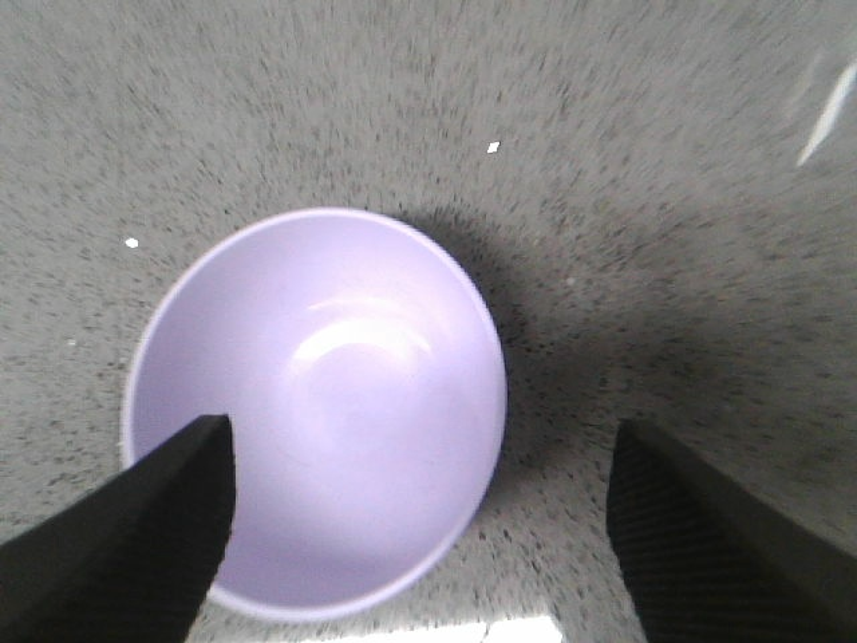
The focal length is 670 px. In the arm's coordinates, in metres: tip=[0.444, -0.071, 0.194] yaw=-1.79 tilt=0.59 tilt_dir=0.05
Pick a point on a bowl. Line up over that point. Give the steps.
Bowl: at (328, 328)
Spot straight below the gripper: (472, 455)
Error right in the picture ≈ -0.058 m
Error up in the picture ≈ 0.045 m
Picture right, in the arm's axes = (cos(yaw), sin(yaw)) = (cos(-1.79), sin(-1.79)) = (-0.217, -0.976)
Picture up, in the arm's axes = (-sin(yaw), cos(yaw)) = (0.976, -0.217)
Move = error right × picture right + error up × picture up = -0.058 × (-0.217, -0.976) + 0.045 × (0.976, -0.217) = (0.057, 0.047) m
Goal = tip + move = (0.444, -0.071) + (0.057, 0.047) = (0.501, -0.024) m
Distance to move = √(0.057² + 0.047²) = 0.074 m
Already lined up (within 0.02 m)? 0.074 ≥ 0.02, so no
